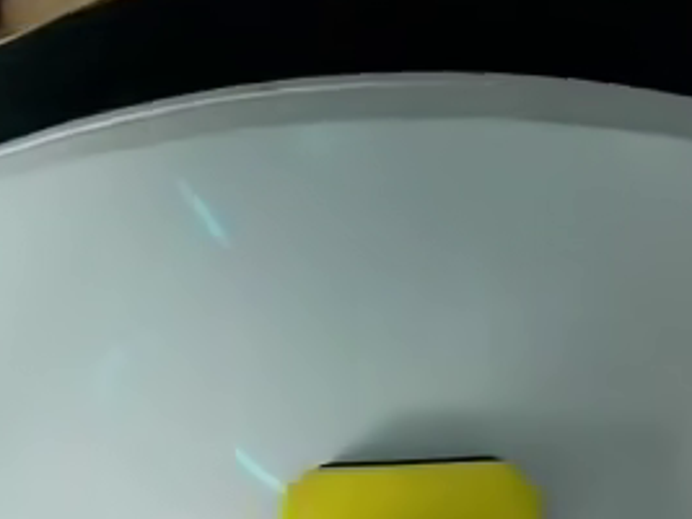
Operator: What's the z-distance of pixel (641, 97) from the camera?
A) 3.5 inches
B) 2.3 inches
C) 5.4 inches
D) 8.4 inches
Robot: C) 5.4 inches
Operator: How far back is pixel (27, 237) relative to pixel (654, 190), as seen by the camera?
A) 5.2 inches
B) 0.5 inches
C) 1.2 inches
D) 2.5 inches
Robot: C) 1.2 inches
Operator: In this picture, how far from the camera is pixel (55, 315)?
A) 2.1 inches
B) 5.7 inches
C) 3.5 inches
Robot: B) 5.7 inches
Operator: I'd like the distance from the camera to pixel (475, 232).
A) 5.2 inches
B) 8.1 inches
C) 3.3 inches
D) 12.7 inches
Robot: A) 5.2 inches
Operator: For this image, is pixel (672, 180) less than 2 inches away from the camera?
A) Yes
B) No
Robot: B) No
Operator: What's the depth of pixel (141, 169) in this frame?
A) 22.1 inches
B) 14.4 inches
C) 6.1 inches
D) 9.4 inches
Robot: C) 6.1 inches
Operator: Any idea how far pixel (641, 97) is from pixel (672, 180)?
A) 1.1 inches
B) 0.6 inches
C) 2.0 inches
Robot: A) 1.1 inches
